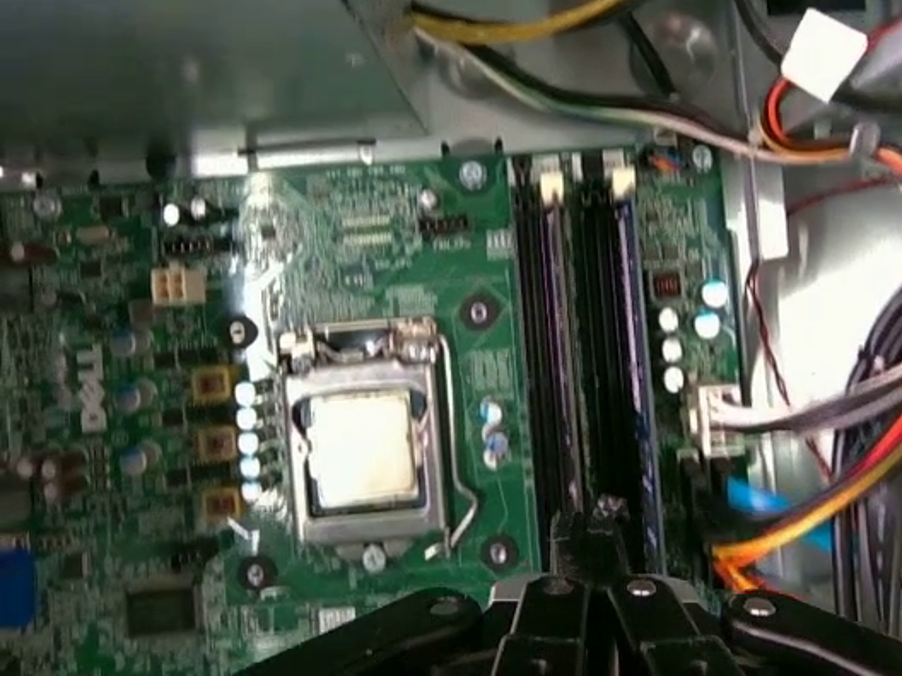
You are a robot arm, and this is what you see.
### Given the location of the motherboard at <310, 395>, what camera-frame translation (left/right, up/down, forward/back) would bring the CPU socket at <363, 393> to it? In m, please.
left by 0.016 m, down by 0.001 m, back by 0.000 m

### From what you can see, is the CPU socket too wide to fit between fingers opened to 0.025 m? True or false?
true

